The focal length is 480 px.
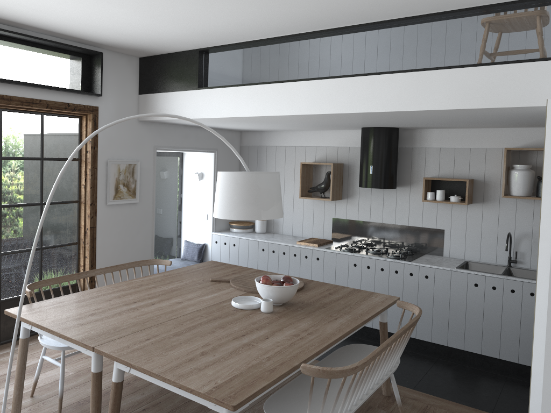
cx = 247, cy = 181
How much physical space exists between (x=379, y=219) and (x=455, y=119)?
1871 millimetres

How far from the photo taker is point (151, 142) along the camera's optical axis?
18.0 ft

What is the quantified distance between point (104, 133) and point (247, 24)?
2003 mm

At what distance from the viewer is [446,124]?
4633mm

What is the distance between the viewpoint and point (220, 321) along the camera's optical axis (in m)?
2.94

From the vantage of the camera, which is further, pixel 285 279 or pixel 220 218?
pixel 285 279

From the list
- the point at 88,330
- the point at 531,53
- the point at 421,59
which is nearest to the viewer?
the point at 88,330

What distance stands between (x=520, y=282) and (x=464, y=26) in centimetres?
240

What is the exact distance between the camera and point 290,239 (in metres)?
6.09

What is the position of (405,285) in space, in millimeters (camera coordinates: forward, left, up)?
(4899, -1625, -1080)

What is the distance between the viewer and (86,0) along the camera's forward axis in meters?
3.36

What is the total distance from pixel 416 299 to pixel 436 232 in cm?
85

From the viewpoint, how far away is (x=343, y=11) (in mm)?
3425

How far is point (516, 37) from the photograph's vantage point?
10.4 ft

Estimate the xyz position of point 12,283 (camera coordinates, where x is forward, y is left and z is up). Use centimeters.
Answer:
(438, 217, -95)

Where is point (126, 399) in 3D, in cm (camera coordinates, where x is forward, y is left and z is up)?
(344, 87, -158)

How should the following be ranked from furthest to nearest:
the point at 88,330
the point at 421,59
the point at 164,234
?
1. the point at 164,234
2. the point at 421,59
3. the point at 88,330

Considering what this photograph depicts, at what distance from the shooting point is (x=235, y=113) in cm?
448

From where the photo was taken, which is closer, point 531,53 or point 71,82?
point 531,53

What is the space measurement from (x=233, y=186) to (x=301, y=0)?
1387 mm

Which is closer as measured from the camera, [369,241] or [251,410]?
[251,410]

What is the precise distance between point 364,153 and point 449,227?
4.00 ft

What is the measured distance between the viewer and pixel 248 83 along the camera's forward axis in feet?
14.4
